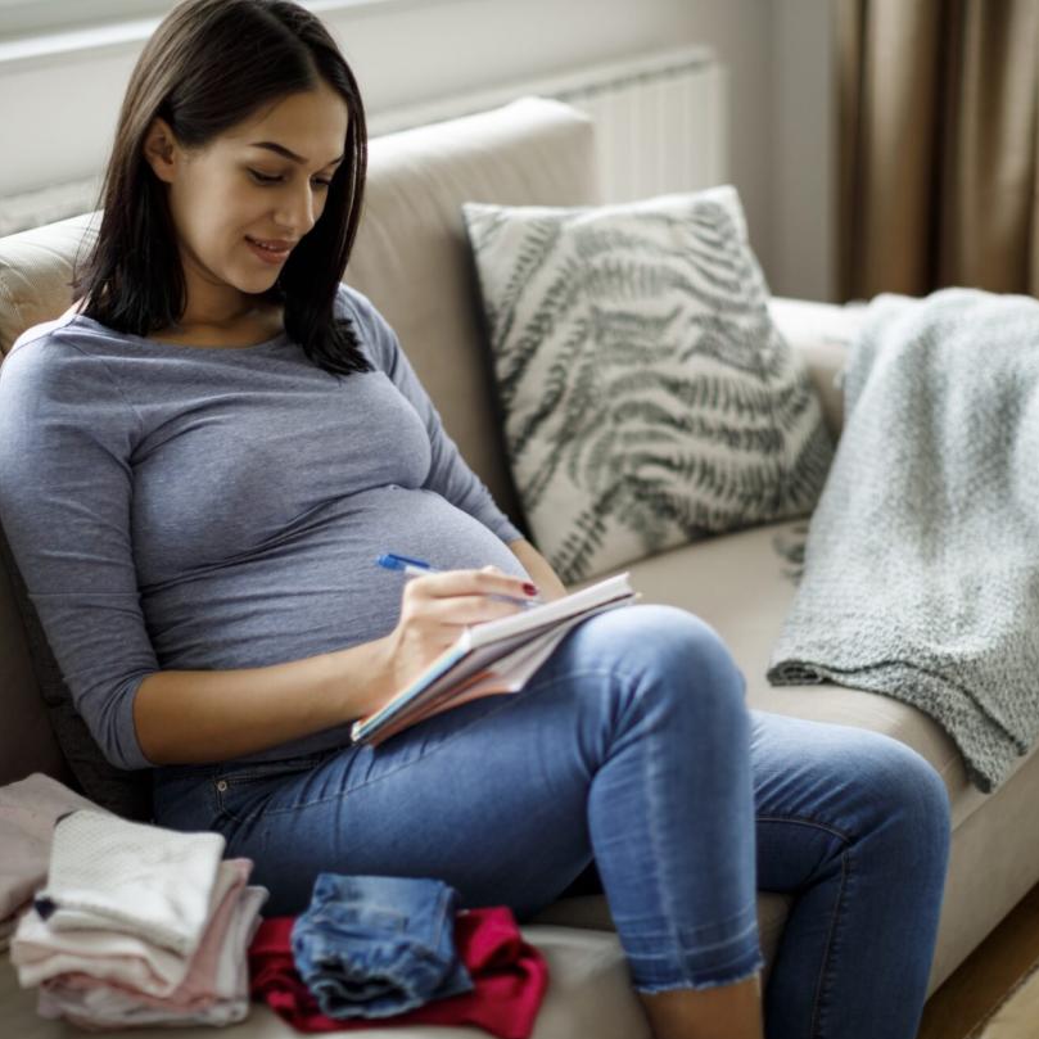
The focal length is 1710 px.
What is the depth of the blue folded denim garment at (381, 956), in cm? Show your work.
Edge pixels: (290, 947), (457, 947)
Actual size ~ 11.6 cm
Size in the image = 457 - 290 = 167 px
Distance = focal length * actual size / size in the image = 1710 * 11.6 / 167 = 118.8 cm
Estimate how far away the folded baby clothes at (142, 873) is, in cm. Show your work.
Edge pixels: (48, 864), (212, 897)
Actual size ~ 11.6 cm
Size in the image = sqrt((212 - 48)**2 + (897 - 864)**2) = 167 px
Distance = focal length * actual size / size in the image = 1710 * 11.6 / 167 = 118.8 cm
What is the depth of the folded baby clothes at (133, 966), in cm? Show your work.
Edge pixels: (10, 951), (265, 902)
Actual size ~ 17.7 cm
Size in the image = sqrt((265 - 10)**2 + (951 - 902)**2) = 260 px
Distance = focal length * actual size / size in the image = 1710 * 17.7 / 260 = 116.4 cm
